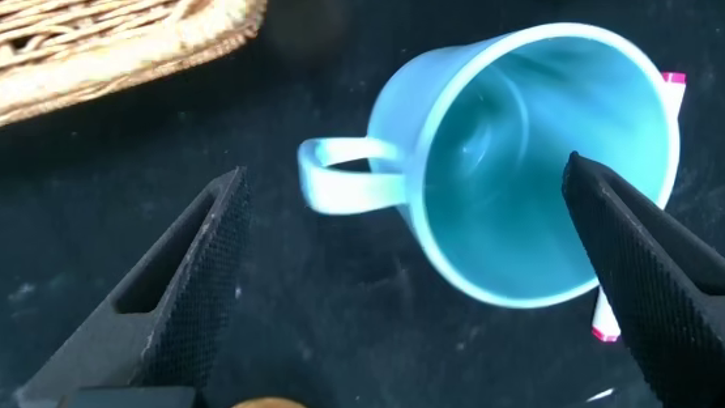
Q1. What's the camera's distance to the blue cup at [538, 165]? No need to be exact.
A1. 16 cm

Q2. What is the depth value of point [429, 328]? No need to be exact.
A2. 23 cm

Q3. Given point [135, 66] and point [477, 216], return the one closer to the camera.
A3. Point [135, 66]

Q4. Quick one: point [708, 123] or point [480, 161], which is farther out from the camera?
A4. Point [708, 123]

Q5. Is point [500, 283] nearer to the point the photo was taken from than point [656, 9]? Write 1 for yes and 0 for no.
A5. 1

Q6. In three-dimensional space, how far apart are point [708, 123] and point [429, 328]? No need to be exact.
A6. 19 cm

